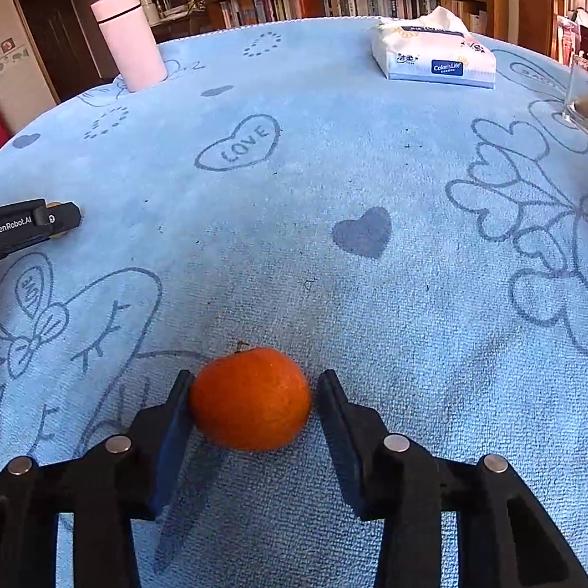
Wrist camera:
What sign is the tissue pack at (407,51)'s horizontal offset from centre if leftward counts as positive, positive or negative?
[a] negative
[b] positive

[a]

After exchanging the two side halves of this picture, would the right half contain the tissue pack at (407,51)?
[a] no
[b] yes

[a]

